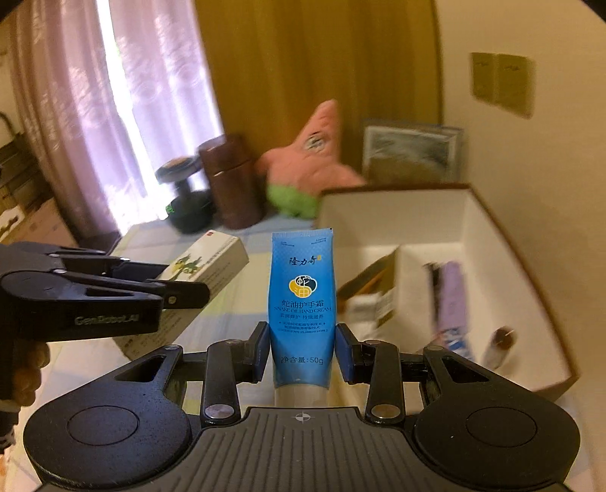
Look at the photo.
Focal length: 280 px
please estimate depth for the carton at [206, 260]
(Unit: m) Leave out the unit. 0.203
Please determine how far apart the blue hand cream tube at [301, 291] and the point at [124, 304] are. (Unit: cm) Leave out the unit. 9.2
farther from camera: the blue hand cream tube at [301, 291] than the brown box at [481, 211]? no
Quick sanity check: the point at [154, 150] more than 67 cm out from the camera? yes
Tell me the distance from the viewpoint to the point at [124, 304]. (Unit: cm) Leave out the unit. 10.6
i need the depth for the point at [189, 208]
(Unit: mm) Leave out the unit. 595
